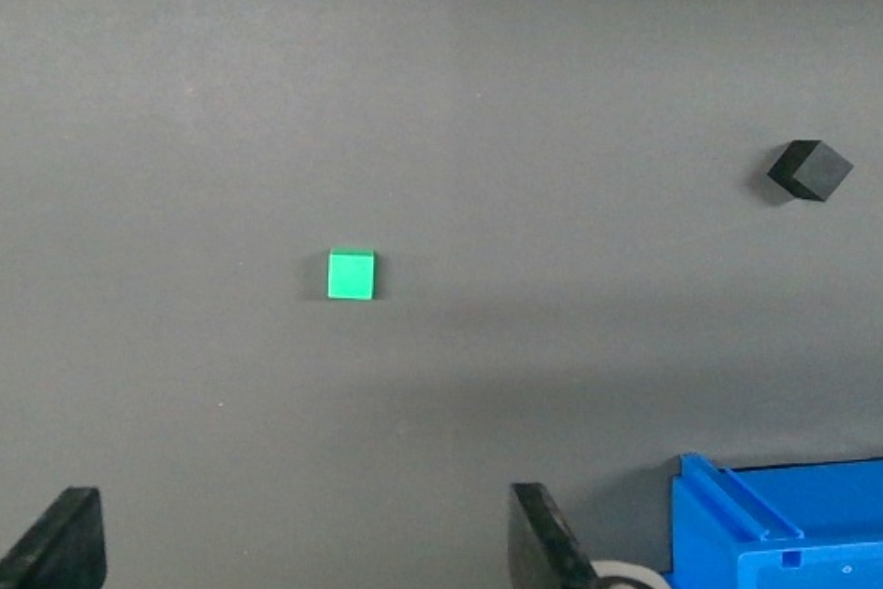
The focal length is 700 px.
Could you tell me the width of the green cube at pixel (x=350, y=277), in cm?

About 3.9 cm

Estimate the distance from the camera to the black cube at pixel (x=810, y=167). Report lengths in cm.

About 54.8 cm

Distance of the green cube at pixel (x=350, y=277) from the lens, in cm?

About 56.0 cm

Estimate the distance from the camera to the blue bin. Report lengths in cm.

About 46.0 cm

